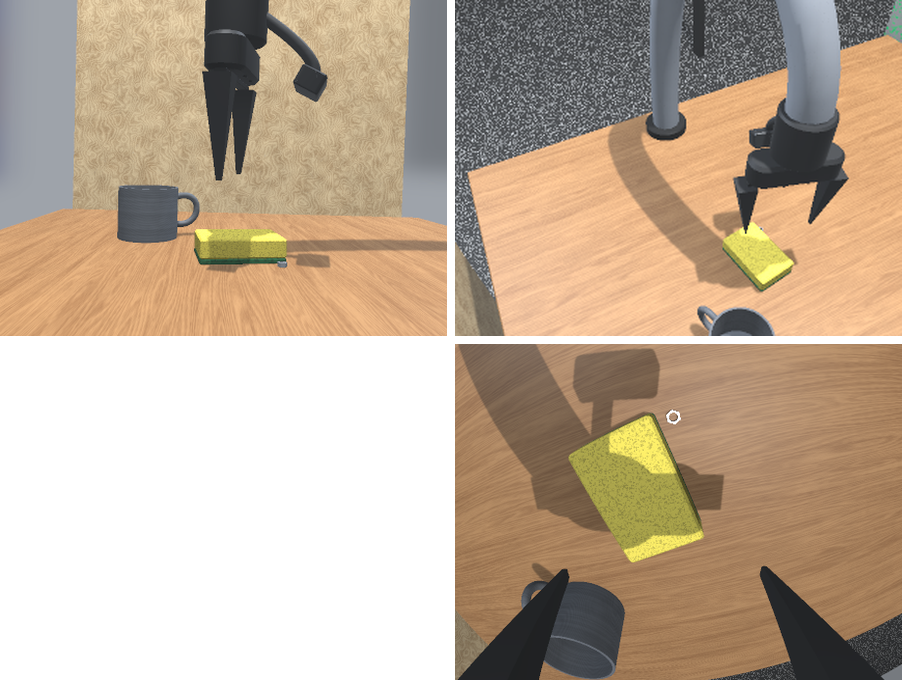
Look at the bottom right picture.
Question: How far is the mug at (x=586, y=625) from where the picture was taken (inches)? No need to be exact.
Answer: Its depth is about 8 in.

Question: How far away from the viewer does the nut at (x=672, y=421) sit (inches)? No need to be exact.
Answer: About 7 in.

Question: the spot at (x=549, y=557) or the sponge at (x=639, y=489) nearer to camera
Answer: It looks like the sponge at (x=639, y=489) is nearer.

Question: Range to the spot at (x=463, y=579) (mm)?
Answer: Maybe 261 mm.

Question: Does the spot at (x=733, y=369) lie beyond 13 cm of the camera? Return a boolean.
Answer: true

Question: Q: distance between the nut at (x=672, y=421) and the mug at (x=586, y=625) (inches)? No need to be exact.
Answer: Estimated: 8 in.

